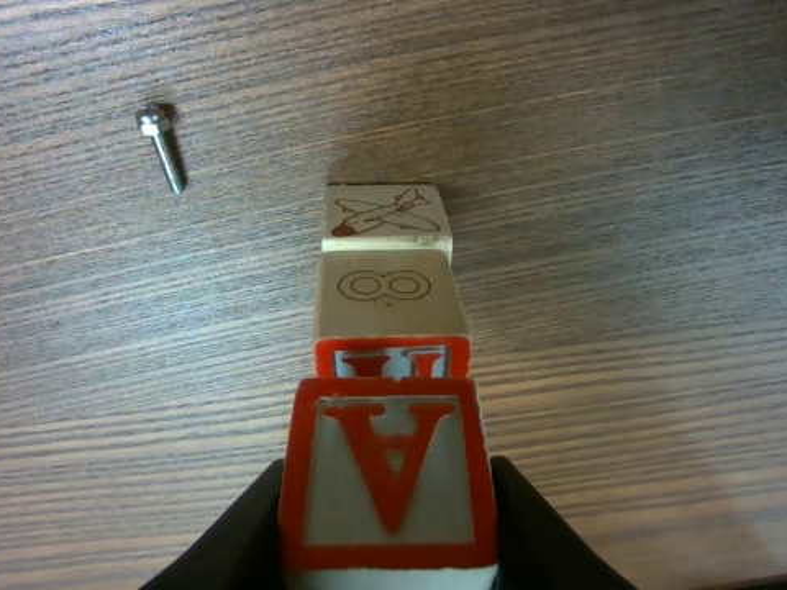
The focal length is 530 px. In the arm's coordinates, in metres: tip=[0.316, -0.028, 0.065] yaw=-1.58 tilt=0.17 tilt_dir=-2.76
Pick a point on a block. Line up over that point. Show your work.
Block: pixel (387, 494)
Going straight down, the gripper lands at: (380, 257)
Error right in the image ≈ -0.001 m
Error up in the image ≈ 0.016 m (as if seen from straight overhead; perspective puts the point's pixel below the landing spot)
Image right, in the arm's axes = (cos(yaw), sin(yaw)) = (cos(-1.58), sin(-1.58)) = (-0.009, -1.000)
Image up, in the arm's axes = (-sin(yaw), cos(yaw)) = (1.000, -0.009)
Move = error right · image right + error up · image up = -0.001 · (-0.009, -1.000) + 0.016 · (1.000, -0.009) = (0.016, 0.001) m
Goal = tip + move = (0.316, -0.028) + (0.016, 0.001) = (0.332, -0.027) m
Length of the move = √(0.016² + 0.001²) = 0.016 m
Lined up before moving (within 0.02 m)? 0.016 < 0.02, so yes
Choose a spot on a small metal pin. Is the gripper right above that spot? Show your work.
Small metal pin: pixel (154, 122)
Going straight down, the gripper lands at: (380, 257)
Error right in the image ≈ -0.052 m
Error up in the image ≈ 0.045 m
Image right, in the arm's axes = (cos(yaw), sin(yaw)) = (cos(-1.58), sin(-1.58)) = (-0.009, -1.000)
Image up, in the arm's axes = (-sin(yaw), cos(yaw)) = (1.000, -0.009)
Move = error right · image right + error up · image up = -0.052 · (-0.009, -1.000) + 0.045 · (1.000, -0.009) = (0.045, 0.052) m
Goal = tip + move = (0.316, -0.028) + (0.045, 0.052) = (0.361, 0.024) m
Length of the move = √(0.045² + 0.052²) = 0.069 m
Lined up (within 0.02 m)? 0.069 ≥ 0.02, so no
